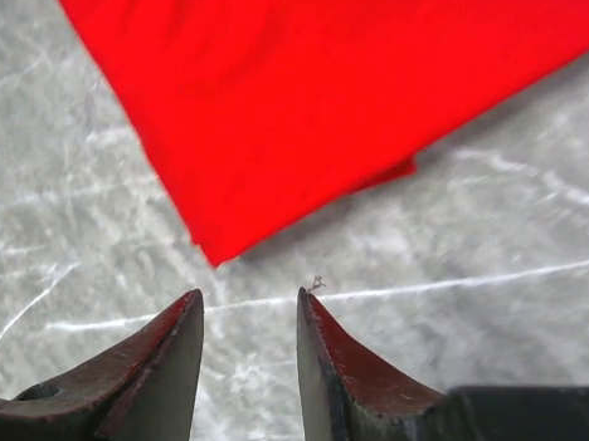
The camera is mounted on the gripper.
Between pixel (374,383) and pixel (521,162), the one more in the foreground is pixel (374,383).
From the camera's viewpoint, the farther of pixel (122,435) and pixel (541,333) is pixel (541,333).
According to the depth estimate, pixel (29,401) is 6.6 centimetres from the camera.
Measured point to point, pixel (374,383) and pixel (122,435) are 4.0 centimetres apart.
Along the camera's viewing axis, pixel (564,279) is 22.2 centimetres out.
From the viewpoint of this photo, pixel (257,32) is 22.5 centimetres away.
